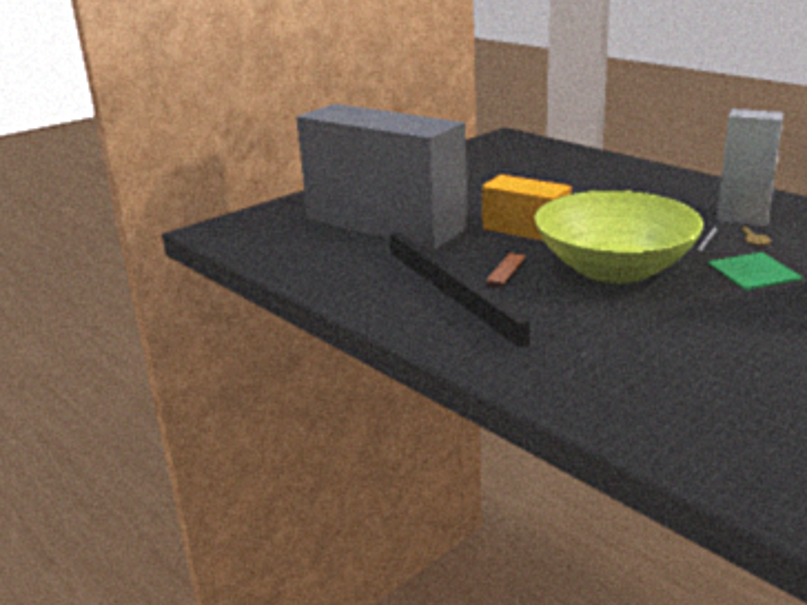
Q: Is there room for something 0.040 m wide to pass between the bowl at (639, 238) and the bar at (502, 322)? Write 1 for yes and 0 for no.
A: 1
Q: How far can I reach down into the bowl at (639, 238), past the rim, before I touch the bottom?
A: 0.044 m
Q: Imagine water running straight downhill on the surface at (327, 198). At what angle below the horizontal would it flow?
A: 90°
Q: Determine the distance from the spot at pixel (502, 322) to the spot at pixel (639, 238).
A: 0.233 m
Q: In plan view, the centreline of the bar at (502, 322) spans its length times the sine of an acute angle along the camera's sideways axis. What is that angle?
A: 26°
